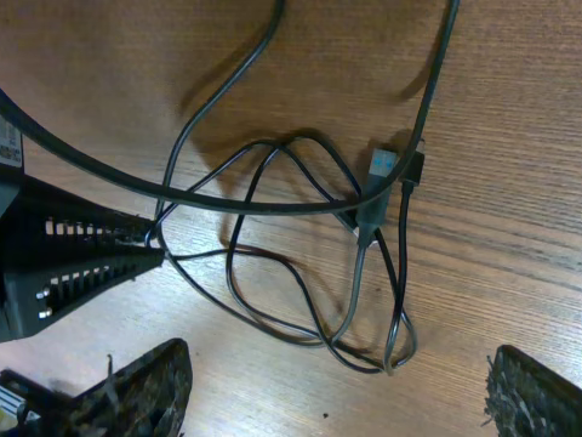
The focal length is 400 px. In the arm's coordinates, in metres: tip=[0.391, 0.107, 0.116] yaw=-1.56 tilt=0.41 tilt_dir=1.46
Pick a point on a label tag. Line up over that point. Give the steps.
Label tag: at (6, 135)
Where the gripper would land: (442, 204)
Offset right in the image ≈ -0.147 m
Offset up in the image ≈ 0.042 m
Image right, in the arm's axes = (cos(yaw), sin(yaw)) = (cos(-1.56), sin(-1.56)) = (0.011, -1.000)
Image up, in the arm's axes = (-sin(yaw), cos(yaw)) = (1.000, 0.011)
Move = offset right × image right + offset up × image up = -0.147 × (0.011, -1.000) + 0.042 × (1.000, 0.011) = (0.040, 0.147) m
Goal = tip + move = (0.391, 0.107) + (0.040, 0.147) = (0.431, 0.254) m
Length of the move = √(0.040² + 0.147²) = 0.152 m
Lined up before the move (within 0.02 m)? 0.152 ≥ 0.02, so no
